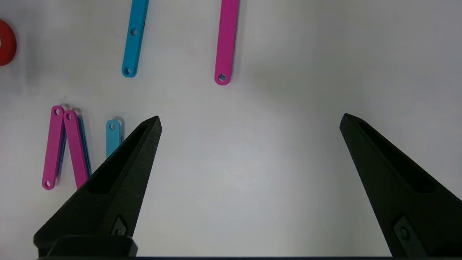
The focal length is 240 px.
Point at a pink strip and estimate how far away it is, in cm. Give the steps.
Location: (230, 13)
Opposite edges: (217, 41), (234, 43)
Apparent span = √((234 - 217)² + (43 - 41)²) = 17 px
True span ≈ 2.1 cm
Depth = focal length · true span / apparent span = 240 · 2.1 / 17 = 29.6 cm
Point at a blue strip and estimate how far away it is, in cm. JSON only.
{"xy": [138, 13], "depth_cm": 29.5}
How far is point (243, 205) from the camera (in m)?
0.304
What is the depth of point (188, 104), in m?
0.304
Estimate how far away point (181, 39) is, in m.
0.297
